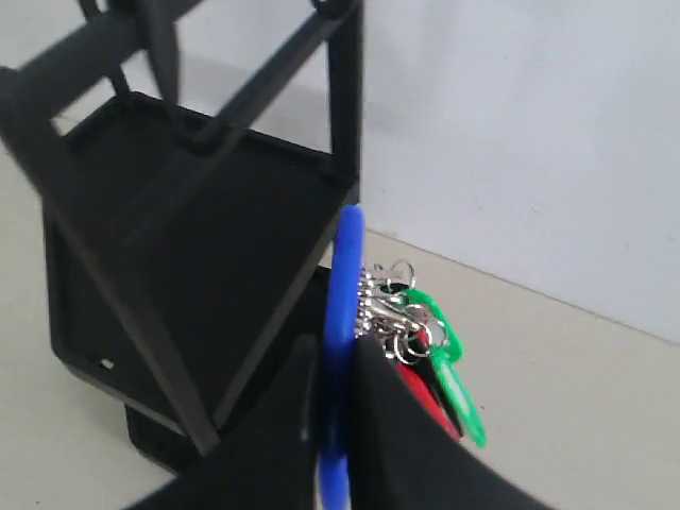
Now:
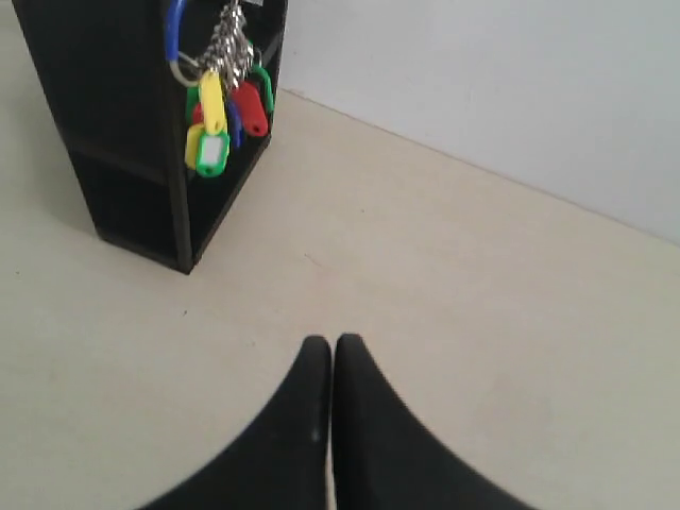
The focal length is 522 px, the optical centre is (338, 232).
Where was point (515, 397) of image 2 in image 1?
out of view
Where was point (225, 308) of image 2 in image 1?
out of view
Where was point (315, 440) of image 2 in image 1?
on the gripper
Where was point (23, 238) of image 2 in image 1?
[52, 448]
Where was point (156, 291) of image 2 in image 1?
out of view
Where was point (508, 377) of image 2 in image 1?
out of view
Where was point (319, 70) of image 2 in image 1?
[415, 211]
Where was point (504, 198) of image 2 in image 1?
out of view
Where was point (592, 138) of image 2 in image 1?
out of view
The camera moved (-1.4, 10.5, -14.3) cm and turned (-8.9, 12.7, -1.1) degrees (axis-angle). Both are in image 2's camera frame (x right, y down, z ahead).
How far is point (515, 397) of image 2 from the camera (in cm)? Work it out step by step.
Match in image 1: out of view, so can't triangulate
Depth by eye ≈ 55.2 cm
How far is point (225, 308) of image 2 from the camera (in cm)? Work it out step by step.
Match in image 1: out of view, so can't triangulate
Depth by eye ≈ 54.9 cm
